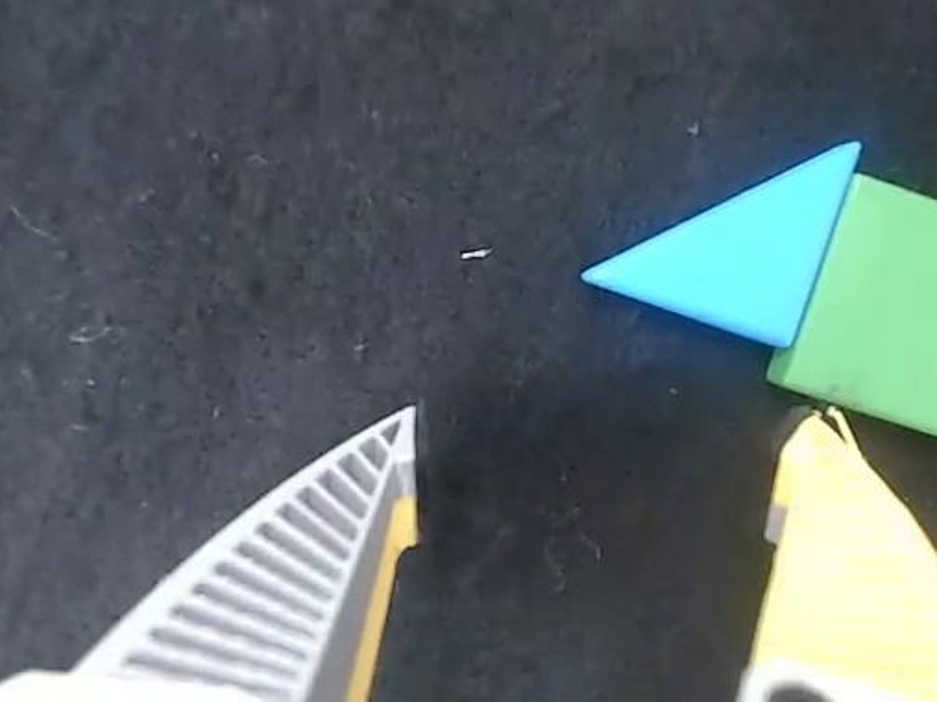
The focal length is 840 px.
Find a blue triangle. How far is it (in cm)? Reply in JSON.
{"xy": [742, 254], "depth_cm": 12.8}
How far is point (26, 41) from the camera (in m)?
0.13
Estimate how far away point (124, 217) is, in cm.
13.1
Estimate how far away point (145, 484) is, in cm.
13.4
